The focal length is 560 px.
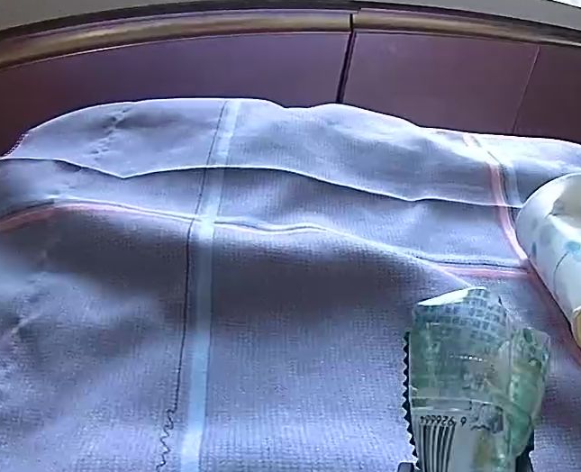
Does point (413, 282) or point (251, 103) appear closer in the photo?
point (413, 282)

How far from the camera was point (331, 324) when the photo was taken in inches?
8.47

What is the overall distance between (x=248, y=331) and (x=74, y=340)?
6.9cm

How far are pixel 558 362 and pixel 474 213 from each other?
0.384 feet

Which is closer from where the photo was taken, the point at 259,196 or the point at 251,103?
the point at 259,196

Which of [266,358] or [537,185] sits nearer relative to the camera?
[266,358]

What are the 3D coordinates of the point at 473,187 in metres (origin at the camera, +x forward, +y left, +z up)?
(0.315, -0.106, 0.030)

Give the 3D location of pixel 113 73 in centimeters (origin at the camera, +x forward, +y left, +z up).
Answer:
(50.8, 17.9, 15.9)

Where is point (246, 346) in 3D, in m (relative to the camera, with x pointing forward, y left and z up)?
(0.205, 0.017, -0.040)

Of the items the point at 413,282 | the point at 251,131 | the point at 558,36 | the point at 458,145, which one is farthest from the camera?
the point at 558,36

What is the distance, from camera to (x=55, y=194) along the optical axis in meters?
0.254

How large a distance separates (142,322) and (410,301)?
0.355ft

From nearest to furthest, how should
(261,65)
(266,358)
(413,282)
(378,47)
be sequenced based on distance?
(266,358), (413,282), (261,65), (378,47)

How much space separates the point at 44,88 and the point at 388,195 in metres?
0.365

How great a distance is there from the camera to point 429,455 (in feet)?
0.338

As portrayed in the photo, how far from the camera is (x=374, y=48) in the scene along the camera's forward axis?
63.9cm

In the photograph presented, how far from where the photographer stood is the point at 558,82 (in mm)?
827

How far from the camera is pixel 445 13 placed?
0.656 meters

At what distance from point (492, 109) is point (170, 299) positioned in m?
0.706

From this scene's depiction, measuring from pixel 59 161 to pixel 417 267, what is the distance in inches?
7.71

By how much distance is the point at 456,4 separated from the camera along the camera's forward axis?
25.50 inches

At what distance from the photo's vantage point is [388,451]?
6.45 inches

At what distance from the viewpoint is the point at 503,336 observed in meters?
0.114
